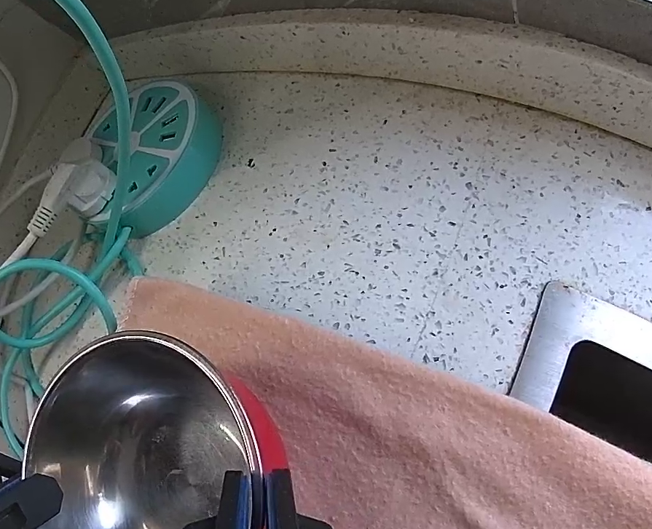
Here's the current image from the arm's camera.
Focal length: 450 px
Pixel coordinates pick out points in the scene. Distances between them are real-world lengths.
the spot at pixel x=283, y=149 to the spot at pixel x=241, y=292 dist: 0.093 m
the spot at pixel x=173, y=517-the spot at pixel x=95, y=335 closer to camera: The spot at pixel x=173, y=517
range to the spot at pixel x=222, y=433: 0.154 m
the spot at pixel x=241, y=292 depth (from camera): 0.241 m
the spot at pixel x=328, y=454 camera distance: 0.160 m
